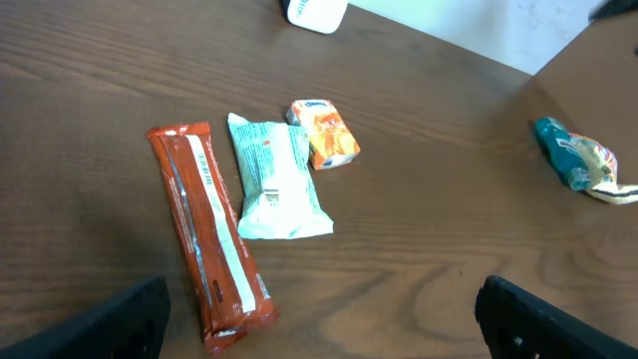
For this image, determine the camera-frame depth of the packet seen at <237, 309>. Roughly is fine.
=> 209 millimetres
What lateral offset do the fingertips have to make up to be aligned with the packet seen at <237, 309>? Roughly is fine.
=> 53 millimetres to the left
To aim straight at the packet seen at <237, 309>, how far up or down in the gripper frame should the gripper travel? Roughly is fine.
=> 95 millimetres down
